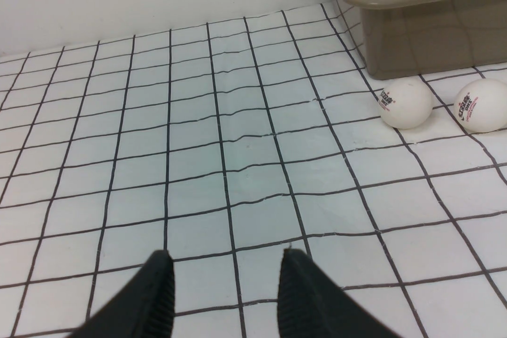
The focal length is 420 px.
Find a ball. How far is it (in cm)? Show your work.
Pixel: (485, 100)
Endpoints: (484, 79), (484, 132)
Apparent size = 132 - 79 = 53 px
Actual size: about 3.9 cm
Distance = focal length * actual size / apparent size = 420 * 3.9 / 53 = 30.9 cm
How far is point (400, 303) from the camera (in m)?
0.24
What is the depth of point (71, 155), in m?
0.40
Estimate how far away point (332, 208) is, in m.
0.30
